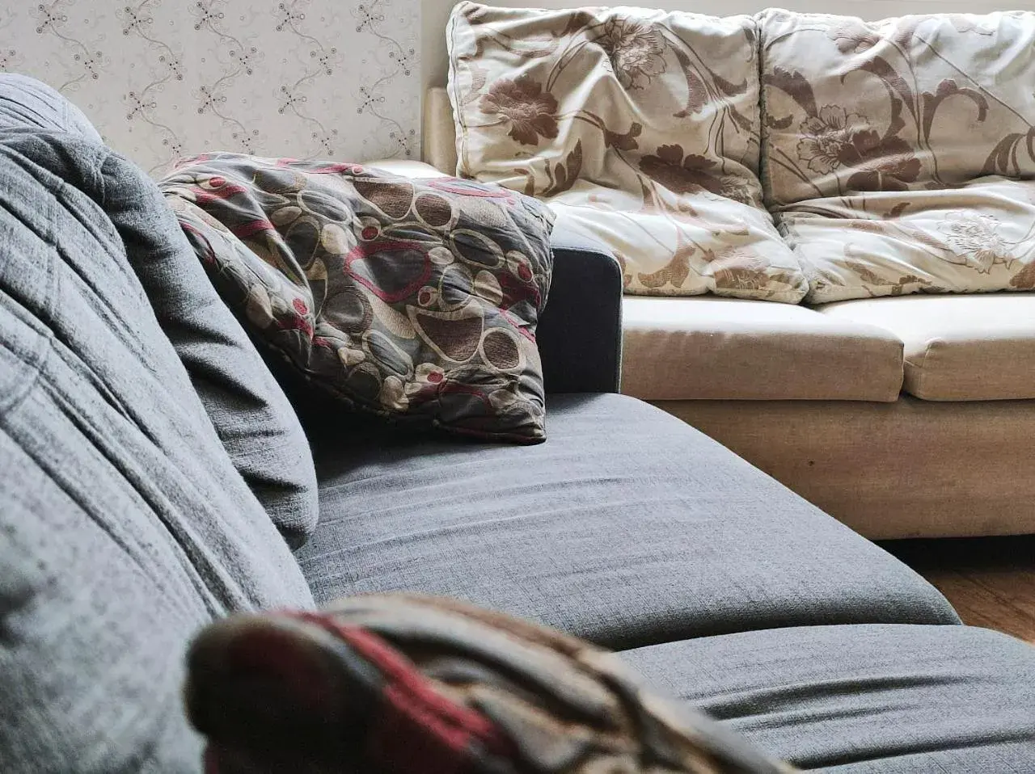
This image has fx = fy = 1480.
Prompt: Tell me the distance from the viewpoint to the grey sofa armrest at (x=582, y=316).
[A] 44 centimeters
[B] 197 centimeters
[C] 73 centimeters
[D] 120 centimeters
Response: [B] 197 centimeters

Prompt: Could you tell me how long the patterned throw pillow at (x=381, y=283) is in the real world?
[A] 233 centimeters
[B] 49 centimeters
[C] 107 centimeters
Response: [B] 49 centimeters

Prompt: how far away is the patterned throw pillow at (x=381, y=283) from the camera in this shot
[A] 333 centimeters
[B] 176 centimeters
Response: [B] 176 centimeters

